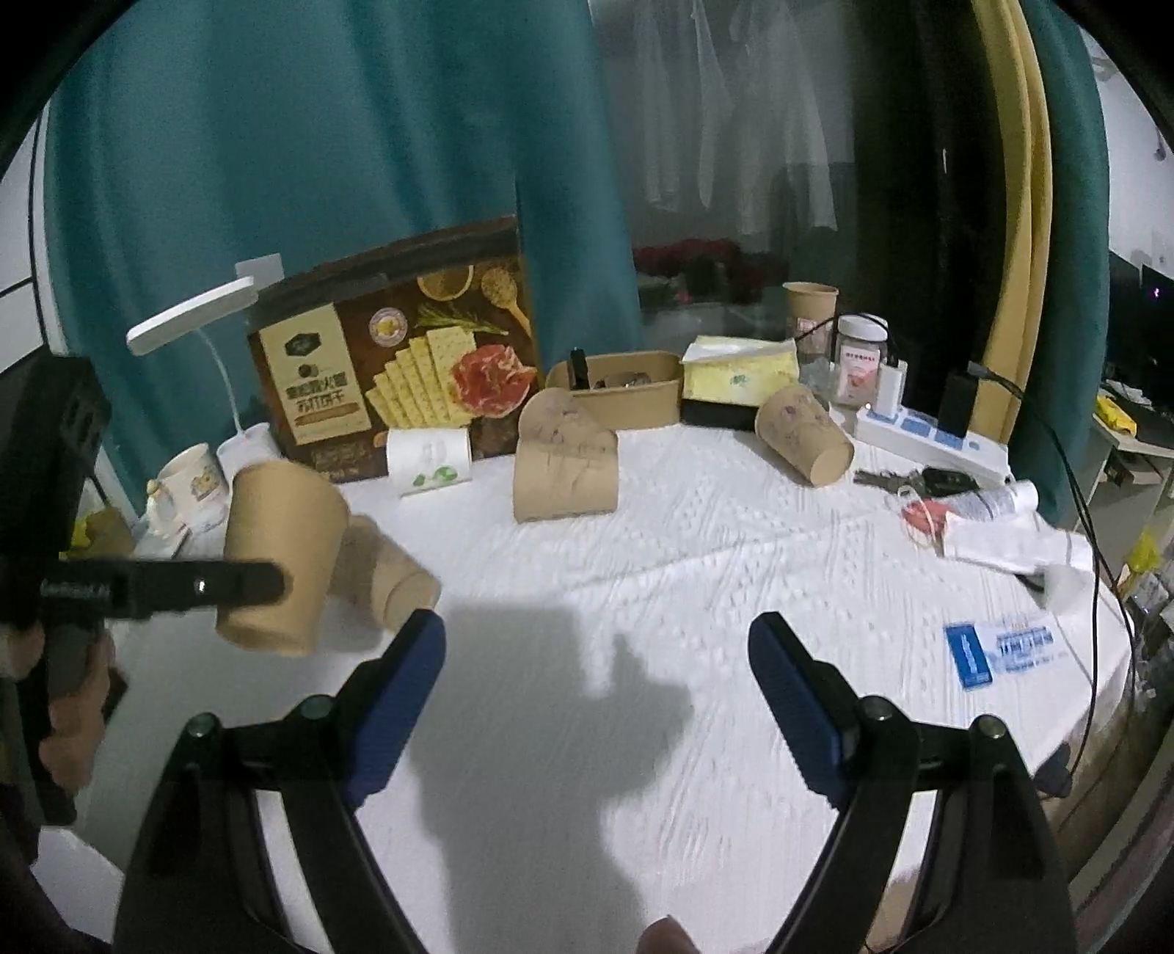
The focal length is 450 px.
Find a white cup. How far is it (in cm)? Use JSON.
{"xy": [425, 459], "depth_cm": 42.6}
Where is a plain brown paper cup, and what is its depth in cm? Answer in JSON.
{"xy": [287, 514], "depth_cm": 17.0}
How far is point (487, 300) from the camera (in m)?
0.404
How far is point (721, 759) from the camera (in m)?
0.204
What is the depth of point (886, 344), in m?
0.453
